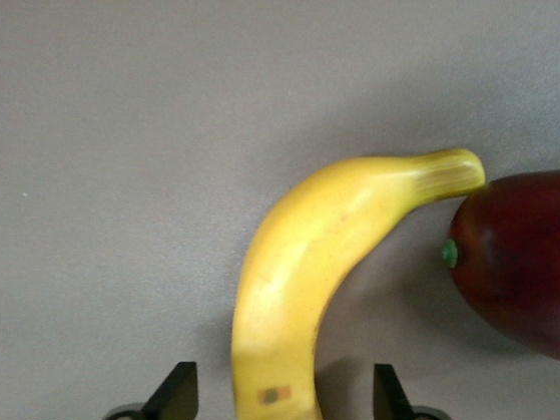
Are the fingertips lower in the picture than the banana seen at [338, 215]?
Yes.

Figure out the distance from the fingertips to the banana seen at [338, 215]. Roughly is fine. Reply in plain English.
The gap between the jaw tips and the banana seen at [338, 215] is about 8 centimetres.

